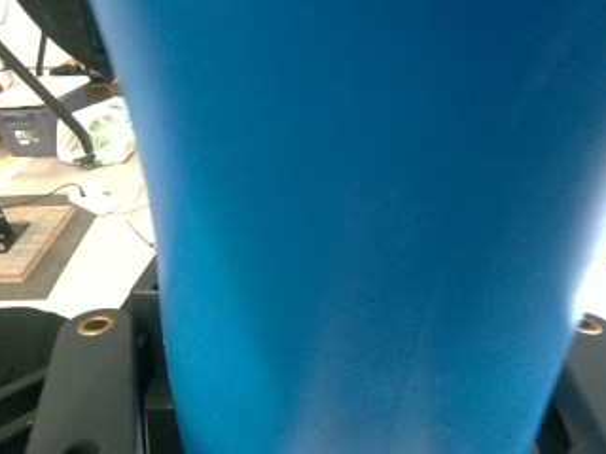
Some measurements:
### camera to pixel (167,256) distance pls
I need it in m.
Approximately 0.059 meters.

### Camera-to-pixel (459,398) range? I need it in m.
Its depth is about 0.061 meters.

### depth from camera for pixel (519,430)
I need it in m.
Pixel (519,430) sits about 0.069 meters away.

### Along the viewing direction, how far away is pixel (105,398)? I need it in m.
The camera is 0.063 meters from pixel (105,398).

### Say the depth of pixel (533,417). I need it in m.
0.069 meters.

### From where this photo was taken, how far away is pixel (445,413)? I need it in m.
Around 0.062 meters.

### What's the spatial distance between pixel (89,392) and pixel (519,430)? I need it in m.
Estimated: 0.070 meters.

